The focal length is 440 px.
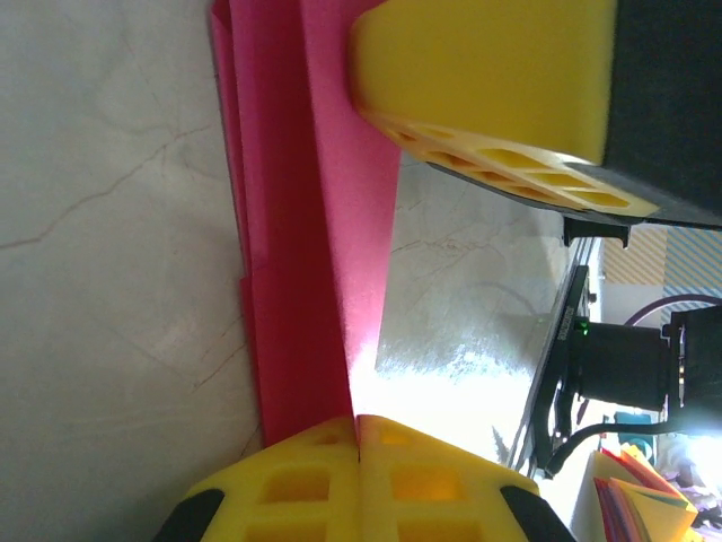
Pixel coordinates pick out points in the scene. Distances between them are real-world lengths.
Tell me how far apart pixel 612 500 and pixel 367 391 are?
2.172 feet

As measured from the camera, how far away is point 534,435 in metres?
0.295

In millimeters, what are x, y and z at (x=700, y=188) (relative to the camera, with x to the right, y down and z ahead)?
(55, -13, 69)

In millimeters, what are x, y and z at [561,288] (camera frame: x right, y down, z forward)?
(166, 13, 354)

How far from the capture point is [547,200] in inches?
3.95

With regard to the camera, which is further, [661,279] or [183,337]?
[661,279]

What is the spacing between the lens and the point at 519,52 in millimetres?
62

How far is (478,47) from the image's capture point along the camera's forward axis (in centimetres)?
6.4

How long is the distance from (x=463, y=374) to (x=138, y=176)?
0.144m

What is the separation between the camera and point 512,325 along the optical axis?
9.19 inches

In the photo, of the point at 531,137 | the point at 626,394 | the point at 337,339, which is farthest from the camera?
the point at 626,394

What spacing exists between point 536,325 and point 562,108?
0.244 m

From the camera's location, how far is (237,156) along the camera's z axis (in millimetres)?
74

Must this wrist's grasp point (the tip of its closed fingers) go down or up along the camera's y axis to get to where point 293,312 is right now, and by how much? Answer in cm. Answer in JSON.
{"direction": "up", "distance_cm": 2.8}

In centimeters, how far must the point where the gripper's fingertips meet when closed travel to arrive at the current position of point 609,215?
7.4

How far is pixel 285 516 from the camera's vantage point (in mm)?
59

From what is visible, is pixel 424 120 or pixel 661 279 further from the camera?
pixel 661 279

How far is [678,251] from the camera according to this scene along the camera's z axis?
1.887 feet

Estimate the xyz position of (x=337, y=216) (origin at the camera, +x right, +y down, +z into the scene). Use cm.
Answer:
(-0.3, -1.1, 8.5)

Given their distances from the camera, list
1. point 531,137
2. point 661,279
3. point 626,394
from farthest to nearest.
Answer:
point 661,279, point 626,394, point 531,137

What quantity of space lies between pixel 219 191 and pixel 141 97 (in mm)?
17

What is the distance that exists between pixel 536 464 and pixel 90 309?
32.1 centimetres

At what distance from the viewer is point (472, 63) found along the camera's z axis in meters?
0.065

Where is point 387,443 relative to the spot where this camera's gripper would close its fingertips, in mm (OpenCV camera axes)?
(5, -4, -13)

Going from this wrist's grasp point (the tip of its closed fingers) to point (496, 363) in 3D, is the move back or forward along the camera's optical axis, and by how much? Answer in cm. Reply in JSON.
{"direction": "forward", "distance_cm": 12.0}

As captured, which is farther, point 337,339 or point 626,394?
point 626,394
